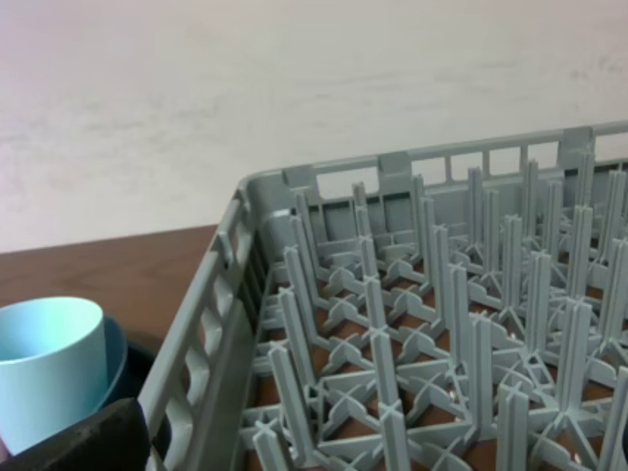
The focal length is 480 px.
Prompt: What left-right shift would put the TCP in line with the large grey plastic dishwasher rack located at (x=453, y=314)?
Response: Right 46 millimeters

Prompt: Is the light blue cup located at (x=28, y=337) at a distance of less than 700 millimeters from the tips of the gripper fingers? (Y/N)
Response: Y

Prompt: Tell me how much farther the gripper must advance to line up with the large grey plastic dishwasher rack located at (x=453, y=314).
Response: 204 millimeters

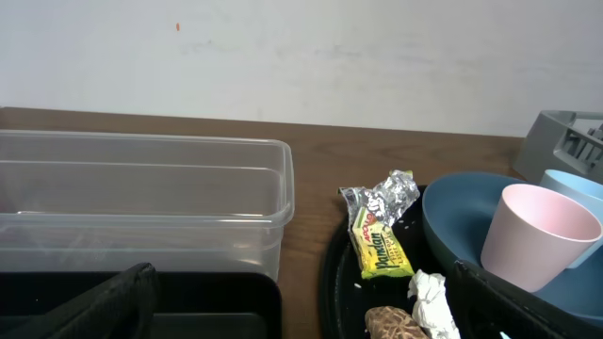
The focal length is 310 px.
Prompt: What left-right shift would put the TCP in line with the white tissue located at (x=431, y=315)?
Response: Right 95 millimeters

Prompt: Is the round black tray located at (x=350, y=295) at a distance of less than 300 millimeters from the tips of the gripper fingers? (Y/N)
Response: Y

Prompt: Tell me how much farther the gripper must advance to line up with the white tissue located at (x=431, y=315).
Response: 83 millimeters

